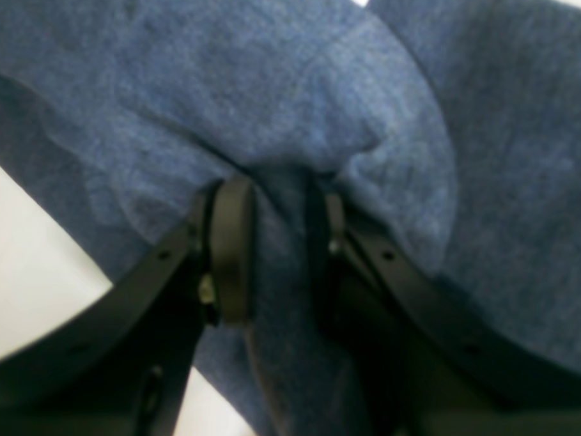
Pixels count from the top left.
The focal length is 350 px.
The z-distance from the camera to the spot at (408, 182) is 3.9 inches.
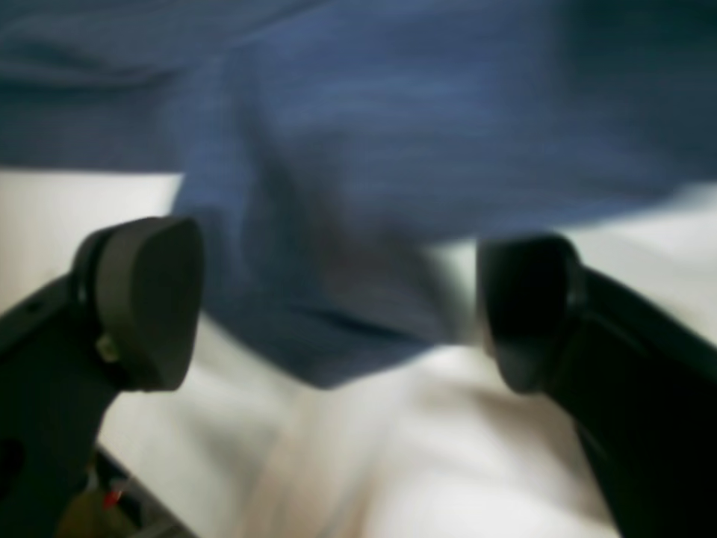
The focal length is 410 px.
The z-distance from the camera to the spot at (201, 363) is 8.5 inches.
